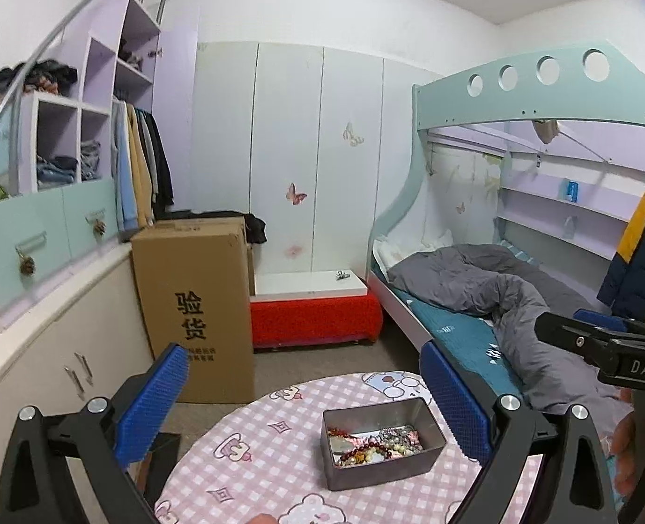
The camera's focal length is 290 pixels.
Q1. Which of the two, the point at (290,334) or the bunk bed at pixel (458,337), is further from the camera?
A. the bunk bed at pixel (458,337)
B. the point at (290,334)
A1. B

